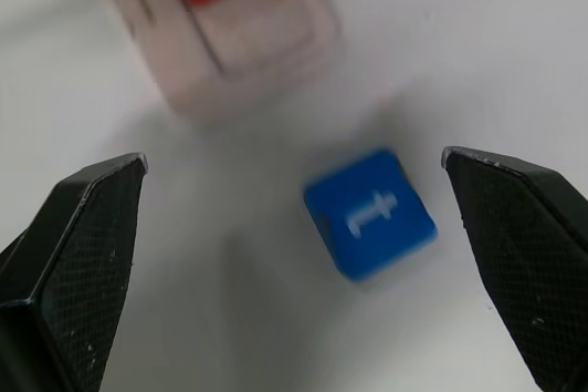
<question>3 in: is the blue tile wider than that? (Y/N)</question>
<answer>N</answer>
